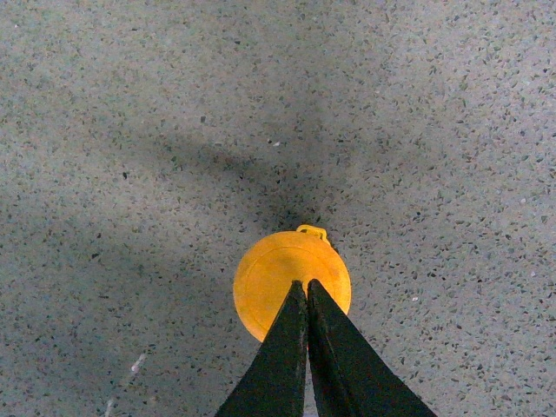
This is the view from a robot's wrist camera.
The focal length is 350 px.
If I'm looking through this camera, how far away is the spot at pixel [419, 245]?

17cm

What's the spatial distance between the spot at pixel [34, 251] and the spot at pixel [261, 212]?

13cm

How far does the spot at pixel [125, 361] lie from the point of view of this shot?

18cm

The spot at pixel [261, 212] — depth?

18cm

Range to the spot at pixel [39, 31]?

21cm

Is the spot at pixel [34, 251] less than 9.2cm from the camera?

No

